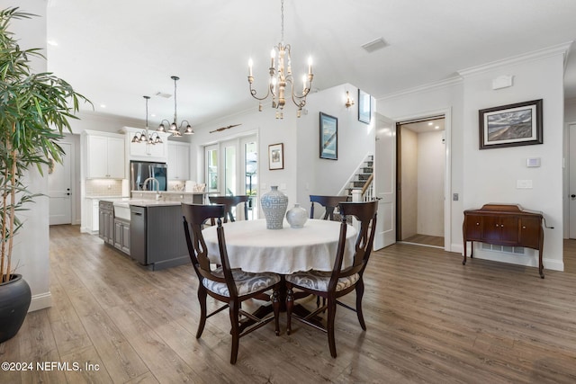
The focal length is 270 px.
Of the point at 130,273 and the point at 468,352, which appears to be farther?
the point at 130,273

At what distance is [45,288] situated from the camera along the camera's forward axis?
238 centimetres

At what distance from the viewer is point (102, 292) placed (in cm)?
273

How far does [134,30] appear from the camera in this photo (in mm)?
2955

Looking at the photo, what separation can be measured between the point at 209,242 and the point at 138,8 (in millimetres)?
2411

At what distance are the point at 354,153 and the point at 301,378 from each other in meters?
5.47

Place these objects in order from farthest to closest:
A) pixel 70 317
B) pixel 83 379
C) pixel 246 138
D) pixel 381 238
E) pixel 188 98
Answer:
pixel 246 138 → pixel 188 98 → pixel 381 238 → pixel 70 317 → pixel 83 379

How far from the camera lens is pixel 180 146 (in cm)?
808

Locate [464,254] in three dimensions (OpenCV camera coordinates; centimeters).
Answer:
(235, 84, 359)

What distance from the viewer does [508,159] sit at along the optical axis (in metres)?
3.62

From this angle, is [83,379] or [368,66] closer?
[83,379]

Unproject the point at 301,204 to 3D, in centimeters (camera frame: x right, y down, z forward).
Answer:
(24, 23, 500)

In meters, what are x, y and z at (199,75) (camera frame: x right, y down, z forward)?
(-1.37, -1.81, 4.18)

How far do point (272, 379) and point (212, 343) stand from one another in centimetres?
56

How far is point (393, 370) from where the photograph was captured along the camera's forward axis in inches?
61.8

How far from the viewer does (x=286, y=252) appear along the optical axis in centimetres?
164

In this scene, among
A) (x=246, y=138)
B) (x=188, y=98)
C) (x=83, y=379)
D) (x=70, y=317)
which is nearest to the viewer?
(x=83, y=379)

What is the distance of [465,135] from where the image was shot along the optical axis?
3.98m

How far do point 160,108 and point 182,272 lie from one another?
13.8ft

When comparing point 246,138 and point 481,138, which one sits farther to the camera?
point 246,138

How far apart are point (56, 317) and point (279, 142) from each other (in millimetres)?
4007

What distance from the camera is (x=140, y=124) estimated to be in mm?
7559

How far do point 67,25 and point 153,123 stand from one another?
503 cm
